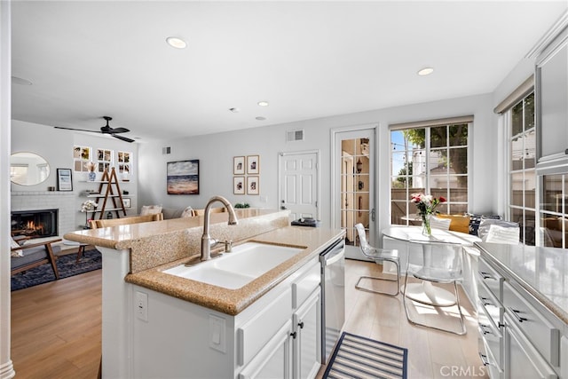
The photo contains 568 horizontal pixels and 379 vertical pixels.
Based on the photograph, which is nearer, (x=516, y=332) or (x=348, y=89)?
(x=516, y=332)

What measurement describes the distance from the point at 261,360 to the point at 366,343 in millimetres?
1397

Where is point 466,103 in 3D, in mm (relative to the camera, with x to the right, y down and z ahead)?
(2571, -1213, 3477)

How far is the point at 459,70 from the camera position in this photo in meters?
2.72

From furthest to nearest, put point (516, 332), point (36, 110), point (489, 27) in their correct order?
point (36, 110) > point (489, 27) > point (516, 332)

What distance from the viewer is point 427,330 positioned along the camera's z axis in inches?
86.7

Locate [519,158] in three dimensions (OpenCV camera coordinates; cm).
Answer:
(272, -36, 284)

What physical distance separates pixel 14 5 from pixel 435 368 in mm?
3918

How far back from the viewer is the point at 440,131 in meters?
3.71

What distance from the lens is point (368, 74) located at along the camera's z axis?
280cm

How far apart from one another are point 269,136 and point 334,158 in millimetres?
1464

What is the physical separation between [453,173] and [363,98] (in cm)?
173

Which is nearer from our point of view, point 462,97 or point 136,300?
point 136,300

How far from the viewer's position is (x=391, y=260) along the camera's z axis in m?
2.95

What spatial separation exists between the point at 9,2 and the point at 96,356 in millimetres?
2243

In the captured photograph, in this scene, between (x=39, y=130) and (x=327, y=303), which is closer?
(x=327, y=303)

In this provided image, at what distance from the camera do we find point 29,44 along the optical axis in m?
2.18

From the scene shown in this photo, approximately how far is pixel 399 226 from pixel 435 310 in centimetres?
150

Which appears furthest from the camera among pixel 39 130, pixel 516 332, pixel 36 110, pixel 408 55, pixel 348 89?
pixel 39 130

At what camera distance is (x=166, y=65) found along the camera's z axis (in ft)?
8.45

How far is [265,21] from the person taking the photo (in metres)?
1.91

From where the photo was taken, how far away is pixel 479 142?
134 inches

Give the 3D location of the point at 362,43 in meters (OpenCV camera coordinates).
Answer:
(0.70, -1.30, 2.19)
